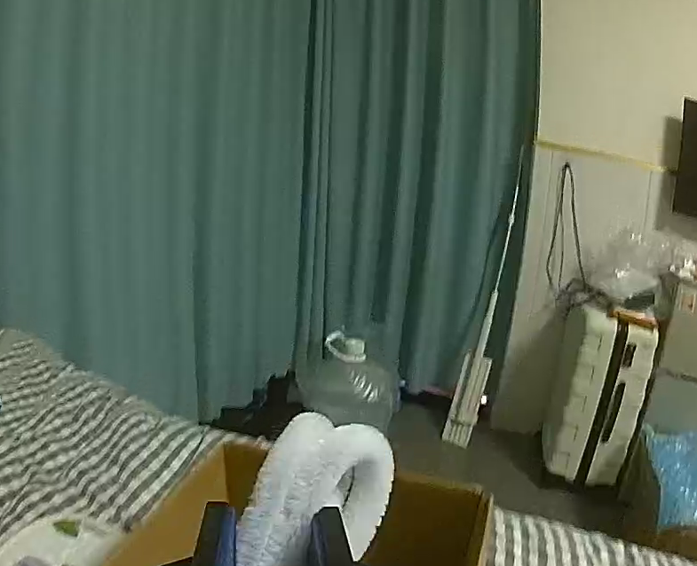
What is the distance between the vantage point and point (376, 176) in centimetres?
223.1

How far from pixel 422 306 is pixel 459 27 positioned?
116.0 cm

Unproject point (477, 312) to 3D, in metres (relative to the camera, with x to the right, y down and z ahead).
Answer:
(0.515, 0.107, 2.155)

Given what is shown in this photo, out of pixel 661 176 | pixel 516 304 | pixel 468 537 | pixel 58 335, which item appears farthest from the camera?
pixel 516 304

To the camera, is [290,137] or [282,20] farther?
[290,137]

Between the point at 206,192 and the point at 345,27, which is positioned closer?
the point at 206,192

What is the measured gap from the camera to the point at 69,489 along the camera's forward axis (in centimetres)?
48.0

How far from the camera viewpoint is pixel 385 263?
7.492ft

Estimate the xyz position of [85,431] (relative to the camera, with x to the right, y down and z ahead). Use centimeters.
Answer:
(-31.9, 17.5, 59.5)

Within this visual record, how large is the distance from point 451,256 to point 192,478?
1927mm

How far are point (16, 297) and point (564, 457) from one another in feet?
5.52

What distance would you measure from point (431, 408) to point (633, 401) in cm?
92.9

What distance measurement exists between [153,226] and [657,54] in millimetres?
1884

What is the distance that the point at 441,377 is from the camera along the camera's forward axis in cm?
229.2

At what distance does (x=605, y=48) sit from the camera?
179.1 cm

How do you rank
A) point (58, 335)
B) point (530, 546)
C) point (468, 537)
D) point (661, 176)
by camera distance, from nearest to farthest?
point (468, 537) → point (530, 546) → point (58, 335) → point (661, 176)

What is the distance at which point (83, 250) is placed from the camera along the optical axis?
1.20 meters

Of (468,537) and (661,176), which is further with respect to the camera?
(661,176)

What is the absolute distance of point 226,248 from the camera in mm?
1794

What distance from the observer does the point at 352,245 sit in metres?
2.31

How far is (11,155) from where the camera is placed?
96.1 cm

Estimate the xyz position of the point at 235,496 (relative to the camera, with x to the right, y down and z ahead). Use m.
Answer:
(-0.093, 0.178, 0.428)

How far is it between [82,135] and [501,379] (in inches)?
68.47
